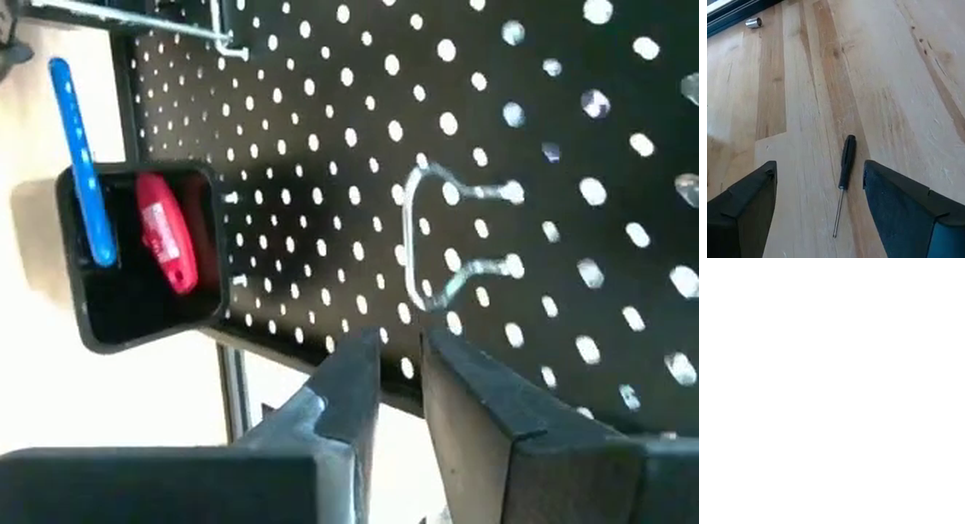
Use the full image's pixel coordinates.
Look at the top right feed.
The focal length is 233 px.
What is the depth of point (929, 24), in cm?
27.8
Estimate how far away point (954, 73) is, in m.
0.231
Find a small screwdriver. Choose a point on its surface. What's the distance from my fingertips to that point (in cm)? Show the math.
Where the fingertips would meet: pixel (824, 171), depth ~ 11.0 cm
Small screwdriver: pixel (842, 178), depth ~ 21.6 cm
Forward = object depth - fingertip depth = 21.6 - 11.0 = 10.6 cm
Right of the fingertips ~ 2.7 cm
Down from the fingertips ~ 2.5 cm
Total distance = sqrt(forward**2 + right**2 + down**2) = sqrt(10.6**2 + 2.7**2 + 2.5**2) = 11.2 cm
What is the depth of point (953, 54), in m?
0.243
